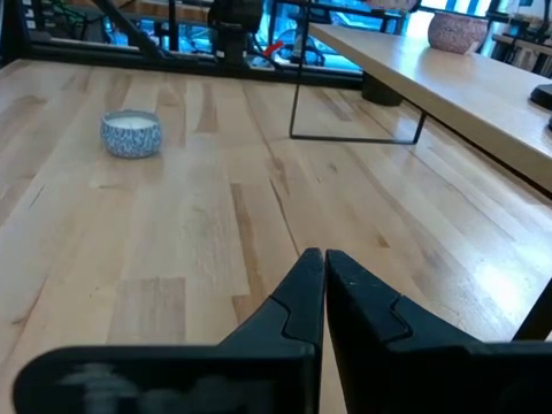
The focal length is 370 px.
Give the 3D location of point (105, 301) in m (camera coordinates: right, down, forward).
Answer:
(-0.107, 0.059, 0.240)

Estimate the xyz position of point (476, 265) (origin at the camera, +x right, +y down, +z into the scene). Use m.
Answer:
(0.176, 0.051, 0.319)

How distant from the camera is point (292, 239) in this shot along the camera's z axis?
319 millimetres

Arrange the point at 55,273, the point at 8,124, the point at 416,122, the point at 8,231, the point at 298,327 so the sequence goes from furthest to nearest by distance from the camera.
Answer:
the point at 416,122 → the point at 8,124 → the point at 8,231 → the point at 55,273 → the point at 298,327

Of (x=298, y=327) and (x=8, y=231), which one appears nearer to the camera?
(x=298, y=327)

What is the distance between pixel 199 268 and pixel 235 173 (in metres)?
0.15

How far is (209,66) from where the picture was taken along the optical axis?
0.71 meters

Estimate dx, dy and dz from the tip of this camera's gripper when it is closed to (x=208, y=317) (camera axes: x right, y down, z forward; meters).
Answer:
(-0.058, 0.051, 0.130)

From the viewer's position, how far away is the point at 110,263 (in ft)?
0.88

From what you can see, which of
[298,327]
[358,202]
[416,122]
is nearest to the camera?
[298,327]

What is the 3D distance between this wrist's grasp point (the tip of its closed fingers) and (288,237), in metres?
0.21

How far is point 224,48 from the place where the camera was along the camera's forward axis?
0.72 meters

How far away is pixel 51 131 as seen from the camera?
43.3 cm

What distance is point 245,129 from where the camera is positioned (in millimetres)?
517

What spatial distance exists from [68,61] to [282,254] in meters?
0.59

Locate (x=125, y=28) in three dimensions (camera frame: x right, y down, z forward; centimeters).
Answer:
(-25.5, -30.4, 64.8)

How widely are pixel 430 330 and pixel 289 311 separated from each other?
0.081 ft

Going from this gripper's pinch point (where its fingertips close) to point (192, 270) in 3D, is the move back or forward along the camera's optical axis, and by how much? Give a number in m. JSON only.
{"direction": "forward", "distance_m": 0.164}

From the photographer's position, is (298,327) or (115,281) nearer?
(298,327)

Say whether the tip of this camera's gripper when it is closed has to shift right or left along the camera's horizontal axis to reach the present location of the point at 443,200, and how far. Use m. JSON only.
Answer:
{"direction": "right", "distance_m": 0.173}

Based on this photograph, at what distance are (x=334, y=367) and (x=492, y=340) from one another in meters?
0.12

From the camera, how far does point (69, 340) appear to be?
0.700 ft

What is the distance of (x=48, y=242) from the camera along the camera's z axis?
279 millimetres

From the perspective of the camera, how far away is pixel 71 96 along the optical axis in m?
0.53

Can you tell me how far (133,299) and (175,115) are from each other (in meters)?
0.34

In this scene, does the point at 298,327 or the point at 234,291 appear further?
the point at 234,291

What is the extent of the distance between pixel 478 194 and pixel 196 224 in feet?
1.09
